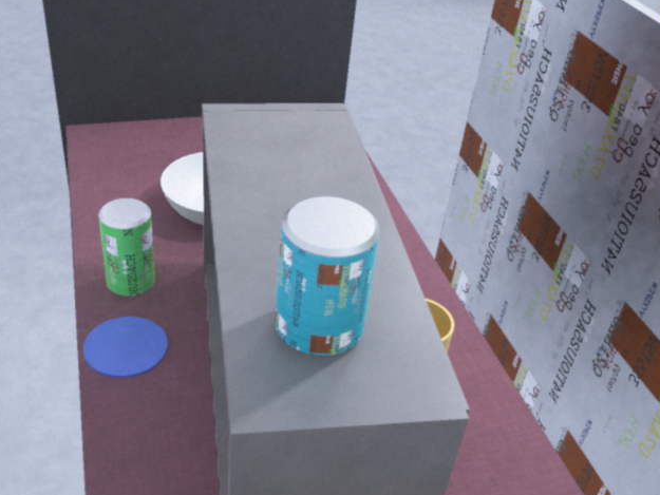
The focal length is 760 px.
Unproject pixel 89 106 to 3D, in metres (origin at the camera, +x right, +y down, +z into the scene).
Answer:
(-0.435, -0.256, 1.354)

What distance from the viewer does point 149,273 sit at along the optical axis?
1016mm

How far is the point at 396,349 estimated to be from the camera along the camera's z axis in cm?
62.6

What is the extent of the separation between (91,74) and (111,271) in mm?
485

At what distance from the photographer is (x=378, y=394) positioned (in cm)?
58.6

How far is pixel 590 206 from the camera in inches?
50.15

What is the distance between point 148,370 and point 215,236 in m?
0.278

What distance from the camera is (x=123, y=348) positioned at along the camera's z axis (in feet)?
3.079

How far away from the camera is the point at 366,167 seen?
848 millimetres

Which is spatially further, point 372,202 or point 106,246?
point 106,246

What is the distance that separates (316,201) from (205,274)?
1.602 feet

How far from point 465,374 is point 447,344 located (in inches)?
3.93

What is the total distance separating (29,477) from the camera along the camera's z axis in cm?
159.0

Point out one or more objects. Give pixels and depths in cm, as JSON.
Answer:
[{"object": "can", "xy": [324, 274], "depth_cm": 55.5}, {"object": "coaster", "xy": [125, 347], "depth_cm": 94.0}]

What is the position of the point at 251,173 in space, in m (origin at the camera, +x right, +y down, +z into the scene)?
(-0.084, -0.080, 0.816)

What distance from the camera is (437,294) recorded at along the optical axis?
1.087m

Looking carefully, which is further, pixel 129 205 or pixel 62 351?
pixel 62 351

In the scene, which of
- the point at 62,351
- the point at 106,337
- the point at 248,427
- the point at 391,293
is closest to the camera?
the point at 248,427
